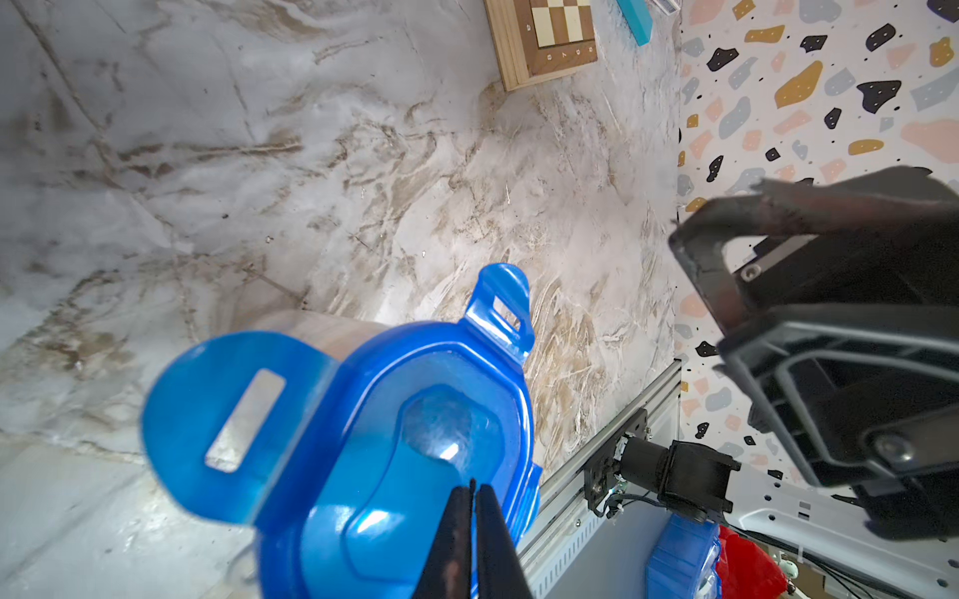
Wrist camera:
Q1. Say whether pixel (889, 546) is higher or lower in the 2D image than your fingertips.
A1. lower

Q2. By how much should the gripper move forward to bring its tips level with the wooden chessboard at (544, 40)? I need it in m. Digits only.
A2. 0.289

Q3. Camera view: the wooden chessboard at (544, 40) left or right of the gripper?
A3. right

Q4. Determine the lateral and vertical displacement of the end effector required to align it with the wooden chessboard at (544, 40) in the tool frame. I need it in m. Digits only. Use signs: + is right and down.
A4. [0.060, -0.152]

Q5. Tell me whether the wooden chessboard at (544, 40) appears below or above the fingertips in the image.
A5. above

